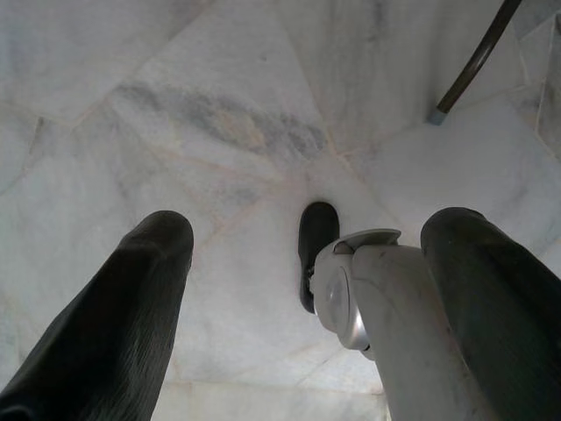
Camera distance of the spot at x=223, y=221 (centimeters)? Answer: approx. 62.1 centimeters
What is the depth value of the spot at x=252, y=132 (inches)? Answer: approx. 24.1 inches
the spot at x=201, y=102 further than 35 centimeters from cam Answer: yes
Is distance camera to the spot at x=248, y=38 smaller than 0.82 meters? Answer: yes
